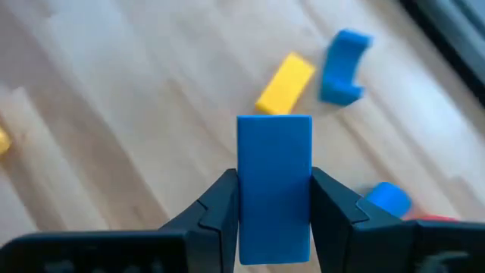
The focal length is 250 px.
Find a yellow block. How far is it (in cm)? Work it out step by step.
Pixel: (276, 101)
Edges: (272, 78), (298, 95)
Size in the image = √((298 - 272)² + (95 - 78)²) = 31 px
True size ≈ 2.8 cm
Depth = focal length × true size / size in the image = 250 × 2.8 / 31 = 22.6 cm
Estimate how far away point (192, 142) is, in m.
0.223
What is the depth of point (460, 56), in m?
0.253
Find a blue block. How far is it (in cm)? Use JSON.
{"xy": [273, 136], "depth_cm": 9.6}
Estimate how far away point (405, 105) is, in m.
0.251
